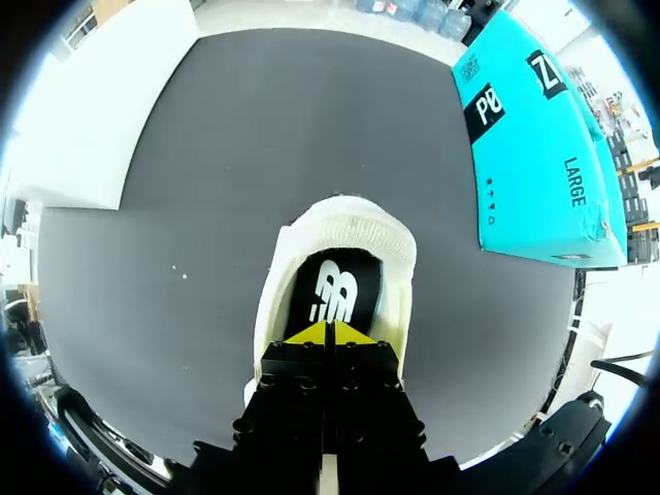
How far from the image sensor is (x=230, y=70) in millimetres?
185

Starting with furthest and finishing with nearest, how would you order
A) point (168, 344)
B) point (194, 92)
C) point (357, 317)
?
point (194, 92) > point (168, 344) > point (357, 317)

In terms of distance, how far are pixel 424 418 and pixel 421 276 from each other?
0.181 metres

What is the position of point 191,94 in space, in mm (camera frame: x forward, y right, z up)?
(177, -171, 181)

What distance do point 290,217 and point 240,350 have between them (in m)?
0.128

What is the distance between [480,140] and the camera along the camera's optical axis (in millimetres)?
192

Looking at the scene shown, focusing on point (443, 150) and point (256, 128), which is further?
point (443, 150)

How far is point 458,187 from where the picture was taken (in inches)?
8.04

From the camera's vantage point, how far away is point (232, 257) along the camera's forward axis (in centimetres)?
17.3

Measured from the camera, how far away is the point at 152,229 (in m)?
0.164

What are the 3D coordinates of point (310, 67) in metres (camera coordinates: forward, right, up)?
(0.196, -0.025, 0.208)

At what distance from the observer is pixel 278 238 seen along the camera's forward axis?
17.6cm

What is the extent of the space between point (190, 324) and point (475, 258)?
0.979ft

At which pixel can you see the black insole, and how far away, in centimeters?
(335,293), 13.2 centimeters

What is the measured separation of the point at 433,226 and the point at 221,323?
218 mm

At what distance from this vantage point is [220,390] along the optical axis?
160mm

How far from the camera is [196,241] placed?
17.0 centimetres
